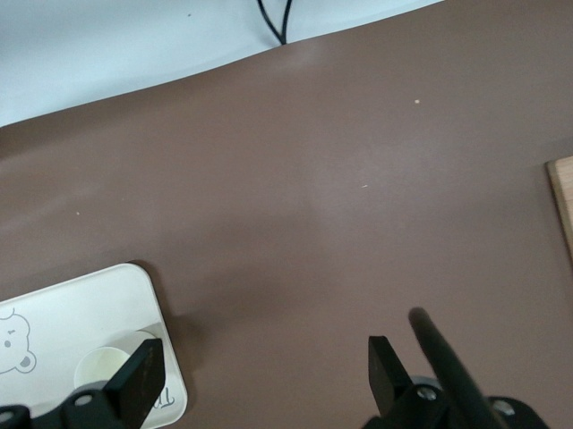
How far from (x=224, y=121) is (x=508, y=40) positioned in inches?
14.81

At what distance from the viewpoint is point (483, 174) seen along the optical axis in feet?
1.44

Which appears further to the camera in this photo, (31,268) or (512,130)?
(31,268)

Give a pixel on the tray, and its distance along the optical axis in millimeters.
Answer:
[81, 309], 459 millimeters

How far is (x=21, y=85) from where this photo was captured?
462mm

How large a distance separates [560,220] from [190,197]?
18.72 inches

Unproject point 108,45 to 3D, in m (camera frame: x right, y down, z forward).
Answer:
(-0.240, -0.228, 0.457)

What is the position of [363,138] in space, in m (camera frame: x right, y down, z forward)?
(0.097, -0.099, 0.445)

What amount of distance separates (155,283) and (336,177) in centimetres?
27.7

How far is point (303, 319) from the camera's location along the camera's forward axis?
45.2cm

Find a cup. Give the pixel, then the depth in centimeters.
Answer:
(108,366), 39.1 centimeters

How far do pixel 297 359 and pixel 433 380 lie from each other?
0.36 m

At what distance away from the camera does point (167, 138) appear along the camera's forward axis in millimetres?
456

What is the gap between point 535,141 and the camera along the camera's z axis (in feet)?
1.43

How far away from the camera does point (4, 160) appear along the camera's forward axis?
46.5 centimetres

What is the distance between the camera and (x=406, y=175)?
1.455 feet

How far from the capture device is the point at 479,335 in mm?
442
